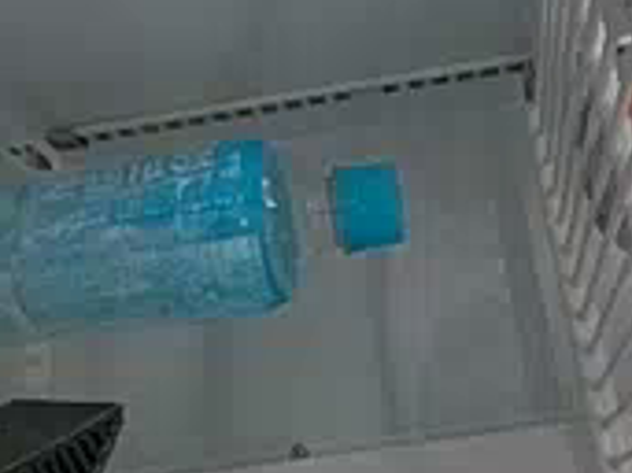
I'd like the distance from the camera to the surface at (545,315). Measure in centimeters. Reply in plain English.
The z-distance from the camera to the surface at (545,315) is 42.5 centimeters.
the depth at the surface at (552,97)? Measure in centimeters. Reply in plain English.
The surface at (552,97) is at a depth of 36.4 centimeters.
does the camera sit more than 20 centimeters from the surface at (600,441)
Yes
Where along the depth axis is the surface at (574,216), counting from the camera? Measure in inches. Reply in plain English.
The surface at (574,216) has a depth from the camera of 13.8 inches.
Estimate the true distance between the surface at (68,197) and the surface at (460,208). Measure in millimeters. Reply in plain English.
As the crow flies, the surface at (68,197) to the surface at (460,208) is 233 millimeters.
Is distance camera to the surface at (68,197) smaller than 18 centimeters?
No
